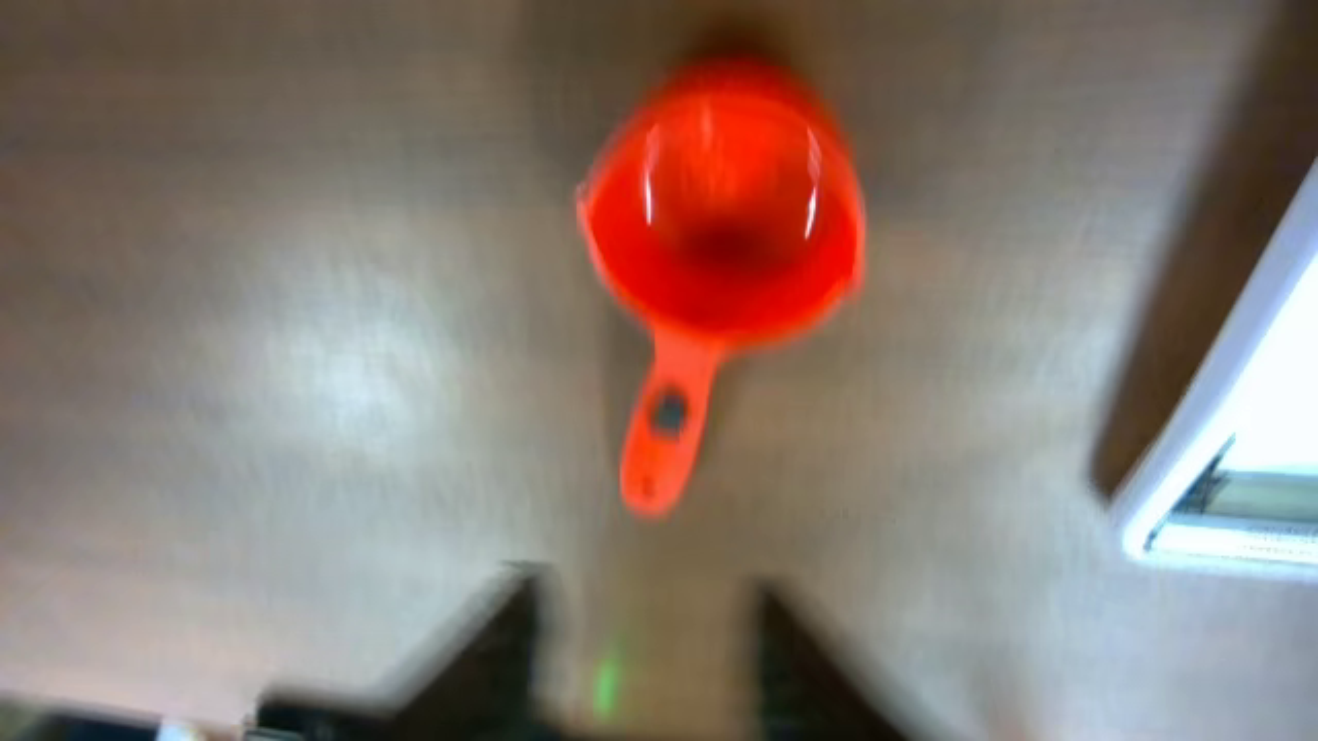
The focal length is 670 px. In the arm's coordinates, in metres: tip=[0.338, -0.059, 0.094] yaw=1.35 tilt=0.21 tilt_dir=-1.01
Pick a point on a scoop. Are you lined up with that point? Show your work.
Scoop: pixel (721, 206)
Spot straight below the gripper: (710, 323)
Gap right in the image ≈ 0.000 m
Gap up in the image ≈ 0.022 m
Image right, in the arm's axes = (cos(yaw), sin(yaw)) = (cos(1.35), sin(1.35)) = (0.219, 0.976)
Image up, in the arm's axes = (-sin(yaw), cos(yaw)) = (-0.976, 0.219)
Move = gap right × image right + gap up × image up = 0.000 × (0.219, 0.976) + 0.022 × (-0.976, 0.219) = (-0.021, 0.005) m
Goal = tip + move = (0.338, -0.059) + (-0.021, 0.005) = (0.317, -0.054) m
Distance to move = √((-0.021)² + 0.005²) = 0.022 m
Lined up (within 0.02 m)? 0.022 ≥ 0.02, so no
